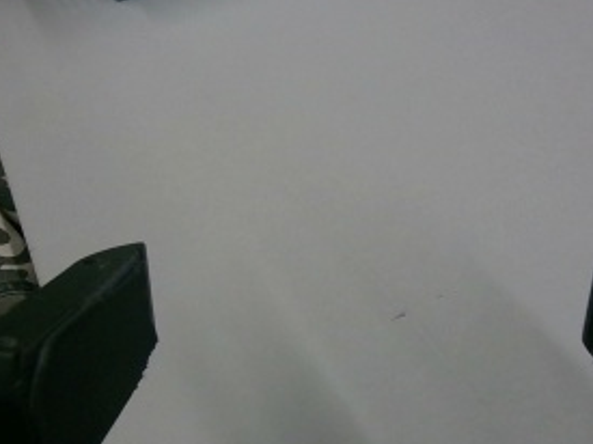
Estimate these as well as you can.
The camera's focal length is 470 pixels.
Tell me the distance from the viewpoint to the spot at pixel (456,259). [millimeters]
194
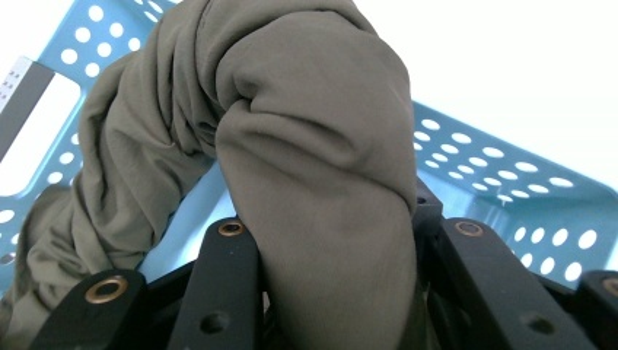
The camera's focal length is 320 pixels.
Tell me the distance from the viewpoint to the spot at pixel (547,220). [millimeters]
159
